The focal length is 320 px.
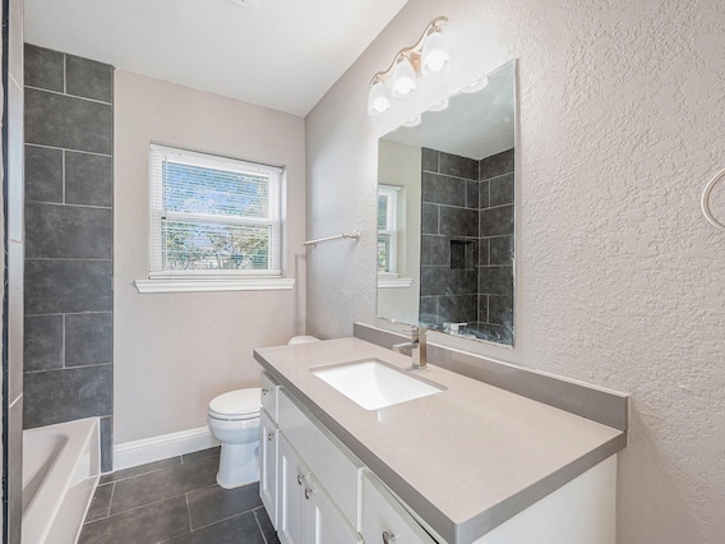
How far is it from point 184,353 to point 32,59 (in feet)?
5.98

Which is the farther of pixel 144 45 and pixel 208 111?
pixel 208 111

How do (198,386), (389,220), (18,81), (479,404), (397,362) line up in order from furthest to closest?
(198,386) → (389,220) → (397,362) → (479,404) → (18,81)

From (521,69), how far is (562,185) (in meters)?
0.41

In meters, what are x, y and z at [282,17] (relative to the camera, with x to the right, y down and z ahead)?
(-0.39, -1.23, 1.57)

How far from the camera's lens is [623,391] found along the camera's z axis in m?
0.81

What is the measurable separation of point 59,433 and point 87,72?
2.01 m

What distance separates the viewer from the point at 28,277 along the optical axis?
1.71 metres

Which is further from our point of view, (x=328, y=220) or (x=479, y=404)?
(x=328, y=220)

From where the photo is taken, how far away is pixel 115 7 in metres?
1.50

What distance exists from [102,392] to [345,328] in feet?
4.82

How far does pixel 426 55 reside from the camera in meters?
1.26

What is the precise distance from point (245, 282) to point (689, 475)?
2233 mm

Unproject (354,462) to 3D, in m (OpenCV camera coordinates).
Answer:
(-0.02, 0.46, 0.79)

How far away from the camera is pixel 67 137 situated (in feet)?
5.86

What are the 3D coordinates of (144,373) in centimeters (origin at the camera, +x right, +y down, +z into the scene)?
(-136, 63, 200)

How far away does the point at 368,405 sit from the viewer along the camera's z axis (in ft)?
4.20

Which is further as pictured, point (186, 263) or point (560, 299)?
point (186, 263)

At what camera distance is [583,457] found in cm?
70

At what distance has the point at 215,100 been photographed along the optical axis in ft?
7.21

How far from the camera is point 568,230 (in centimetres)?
92

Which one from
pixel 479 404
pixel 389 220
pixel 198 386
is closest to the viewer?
pixel 479 404

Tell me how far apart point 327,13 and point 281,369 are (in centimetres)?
164
